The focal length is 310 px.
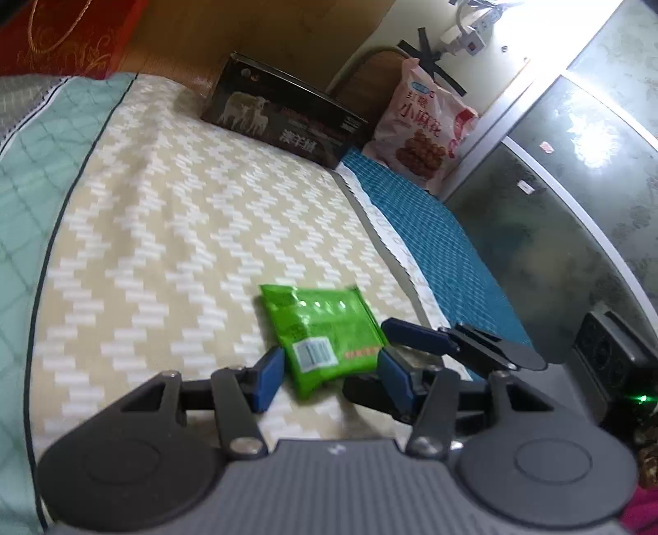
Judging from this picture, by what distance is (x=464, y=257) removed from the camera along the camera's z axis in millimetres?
450

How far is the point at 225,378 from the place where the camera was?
91 mm

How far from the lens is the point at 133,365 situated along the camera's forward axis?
105 millimetres

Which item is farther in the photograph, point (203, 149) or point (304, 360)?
point (203, 149)

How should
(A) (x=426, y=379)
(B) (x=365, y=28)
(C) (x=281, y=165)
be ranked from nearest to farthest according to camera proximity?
(A) (x=426, y=379), (C) (x=281, y=165), (B) (x=365, y=28)

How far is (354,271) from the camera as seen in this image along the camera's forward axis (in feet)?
0.84

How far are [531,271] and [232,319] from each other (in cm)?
66.5

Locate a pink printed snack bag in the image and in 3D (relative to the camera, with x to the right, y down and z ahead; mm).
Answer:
(423, 125), at (168, -292, 510)

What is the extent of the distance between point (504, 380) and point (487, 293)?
1.326ft

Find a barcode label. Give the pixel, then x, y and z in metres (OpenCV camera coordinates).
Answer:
(315,354), at (-0.011, 0.040, 0.155)

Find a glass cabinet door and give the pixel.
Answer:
[576, 197]

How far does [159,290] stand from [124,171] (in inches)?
4.29

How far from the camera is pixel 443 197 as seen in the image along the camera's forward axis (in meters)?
0.77

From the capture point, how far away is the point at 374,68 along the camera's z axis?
1.532 ft

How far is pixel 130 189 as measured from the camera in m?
0.16

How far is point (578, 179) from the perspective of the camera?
1.591 ft

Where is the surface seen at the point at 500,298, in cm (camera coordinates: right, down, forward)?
(29.0, 3.6, 47.8)

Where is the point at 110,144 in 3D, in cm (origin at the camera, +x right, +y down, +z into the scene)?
(-18.4, -10.9, 17.7)

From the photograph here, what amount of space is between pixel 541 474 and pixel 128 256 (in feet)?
0.61

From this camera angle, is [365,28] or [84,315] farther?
[365,28]
